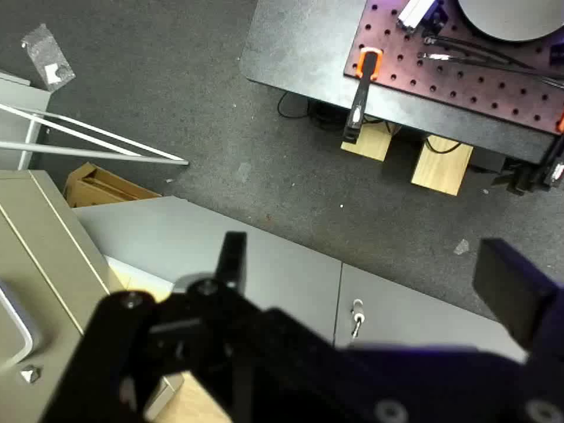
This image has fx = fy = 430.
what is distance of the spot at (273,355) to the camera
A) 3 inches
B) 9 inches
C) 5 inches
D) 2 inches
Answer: A) 3 inches
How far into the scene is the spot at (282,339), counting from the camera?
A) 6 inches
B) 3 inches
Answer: B) 3 inches
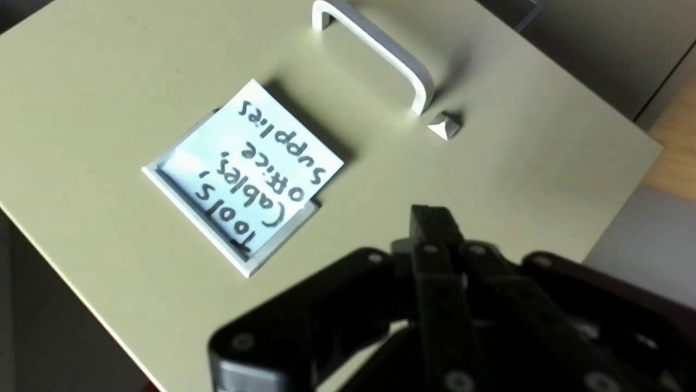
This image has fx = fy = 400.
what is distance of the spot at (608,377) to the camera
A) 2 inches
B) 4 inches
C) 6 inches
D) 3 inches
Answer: D) 3 inches
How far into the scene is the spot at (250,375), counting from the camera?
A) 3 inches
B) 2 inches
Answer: A) 3 inches
